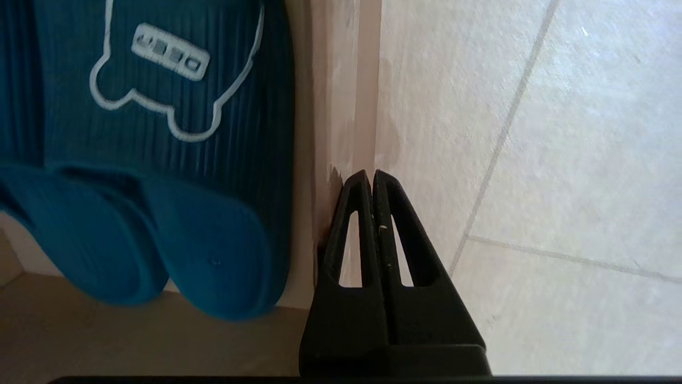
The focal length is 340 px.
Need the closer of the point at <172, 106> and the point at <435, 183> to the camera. The point at <172, 106>.
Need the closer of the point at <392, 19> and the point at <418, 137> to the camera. The point at <392, 19>.
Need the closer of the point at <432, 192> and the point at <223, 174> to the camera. The point at <223, 174>.
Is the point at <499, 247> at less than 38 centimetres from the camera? Yes.
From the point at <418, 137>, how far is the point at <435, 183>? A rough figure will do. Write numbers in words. Three centimetres.
